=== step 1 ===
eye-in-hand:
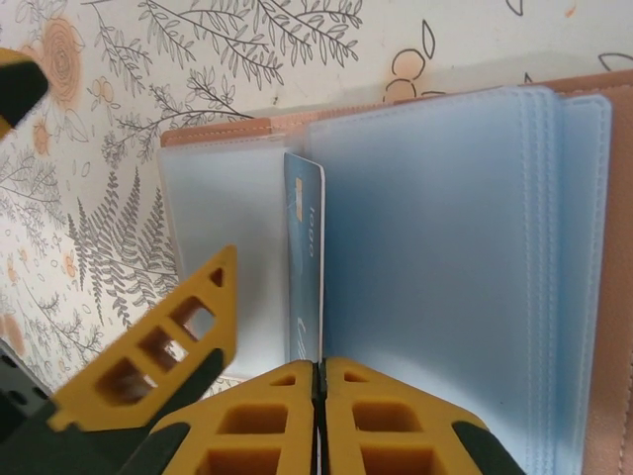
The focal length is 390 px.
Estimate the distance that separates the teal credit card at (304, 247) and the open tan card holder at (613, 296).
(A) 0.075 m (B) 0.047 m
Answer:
A
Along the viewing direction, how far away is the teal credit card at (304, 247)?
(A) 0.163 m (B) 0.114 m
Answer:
B
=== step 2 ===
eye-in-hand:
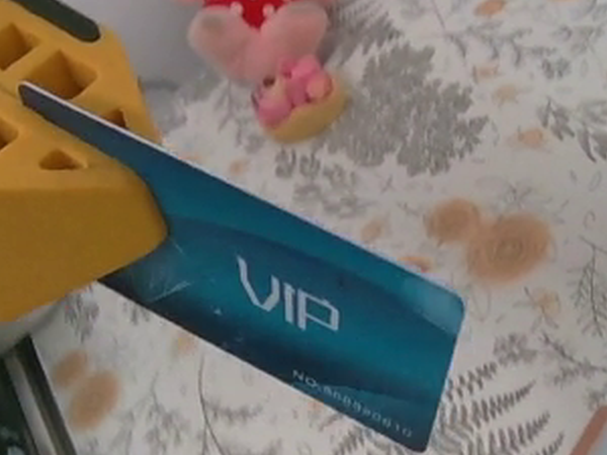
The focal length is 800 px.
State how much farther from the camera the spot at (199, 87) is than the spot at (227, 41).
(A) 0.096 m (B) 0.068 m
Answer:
A
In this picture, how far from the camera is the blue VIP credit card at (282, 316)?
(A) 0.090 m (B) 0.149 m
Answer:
B
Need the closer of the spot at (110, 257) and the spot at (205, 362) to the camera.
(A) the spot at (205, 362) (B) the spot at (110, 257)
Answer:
B
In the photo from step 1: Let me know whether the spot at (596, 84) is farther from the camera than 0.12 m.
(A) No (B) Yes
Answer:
A
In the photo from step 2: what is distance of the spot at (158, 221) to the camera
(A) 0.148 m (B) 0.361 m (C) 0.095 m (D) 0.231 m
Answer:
A
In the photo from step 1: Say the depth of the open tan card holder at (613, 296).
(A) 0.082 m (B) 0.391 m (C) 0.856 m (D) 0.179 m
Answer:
A
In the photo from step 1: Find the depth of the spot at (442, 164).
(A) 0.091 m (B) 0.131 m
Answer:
A
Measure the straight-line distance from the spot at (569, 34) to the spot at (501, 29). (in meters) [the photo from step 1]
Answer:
0.014 m.
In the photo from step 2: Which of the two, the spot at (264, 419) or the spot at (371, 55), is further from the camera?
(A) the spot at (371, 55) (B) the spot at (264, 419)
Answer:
A
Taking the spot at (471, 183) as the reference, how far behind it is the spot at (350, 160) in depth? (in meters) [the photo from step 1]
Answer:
0.021 m.
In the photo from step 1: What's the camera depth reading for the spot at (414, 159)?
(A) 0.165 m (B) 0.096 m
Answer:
B
